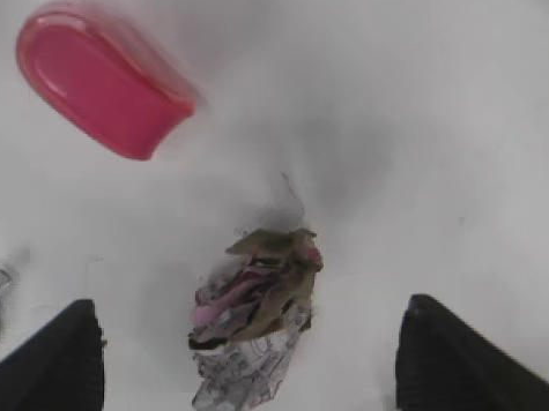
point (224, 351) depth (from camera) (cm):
16
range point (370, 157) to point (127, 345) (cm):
9
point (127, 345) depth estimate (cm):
17
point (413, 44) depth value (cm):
15
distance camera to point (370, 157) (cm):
16
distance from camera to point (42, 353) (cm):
9
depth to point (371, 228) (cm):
17
